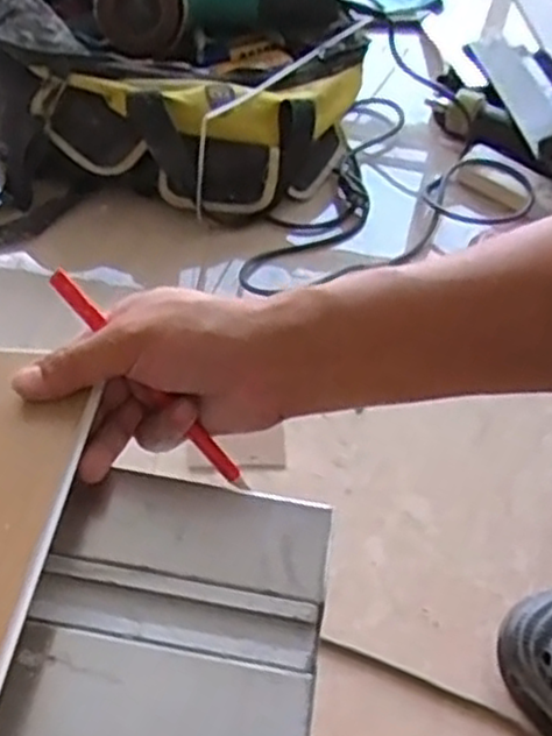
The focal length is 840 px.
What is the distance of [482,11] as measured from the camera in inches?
49.61

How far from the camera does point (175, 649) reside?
0.380 meters

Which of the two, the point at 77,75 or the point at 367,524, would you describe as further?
the point at 77,75

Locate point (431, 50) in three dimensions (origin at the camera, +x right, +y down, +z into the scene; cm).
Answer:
(21.0, -43.2, 119.9)

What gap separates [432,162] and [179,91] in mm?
362

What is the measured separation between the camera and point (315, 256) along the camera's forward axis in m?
0.955

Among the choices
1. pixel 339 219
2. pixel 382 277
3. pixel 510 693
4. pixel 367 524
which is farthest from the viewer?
pixel 339 219

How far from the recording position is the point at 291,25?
41.80 inches

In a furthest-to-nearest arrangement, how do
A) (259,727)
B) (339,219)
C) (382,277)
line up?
1. (339,219)
2. (382,277)
3. (259,727)

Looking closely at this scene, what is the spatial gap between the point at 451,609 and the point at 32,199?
24.29 inches

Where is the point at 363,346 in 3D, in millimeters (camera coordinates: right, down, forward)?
(41, -10, 406)

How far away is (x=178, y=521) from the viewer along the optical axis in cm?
42.4

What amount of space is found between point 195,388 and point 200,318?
0.124 feet

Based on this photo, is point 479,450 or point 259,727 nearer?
point 259,727

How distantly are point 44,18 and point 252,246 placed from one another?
1.067ft

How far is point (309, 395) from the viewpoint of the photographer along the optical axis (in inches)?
16.44

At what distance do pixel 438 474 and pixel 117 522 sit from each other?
0.425 metres

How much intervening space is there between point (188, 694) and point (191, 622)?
1.36 inches

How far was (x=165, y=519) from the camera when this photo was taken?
423mm

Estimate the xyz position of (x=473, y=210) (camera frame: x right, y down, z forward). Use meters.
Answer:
(0.226, -0.181, 1.002)

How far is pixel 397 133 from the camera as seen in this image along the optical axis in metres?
1.054

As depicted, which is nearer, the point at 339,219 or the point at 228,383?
the point at 228,383

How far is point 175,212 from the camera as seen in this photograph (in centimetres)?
93.8
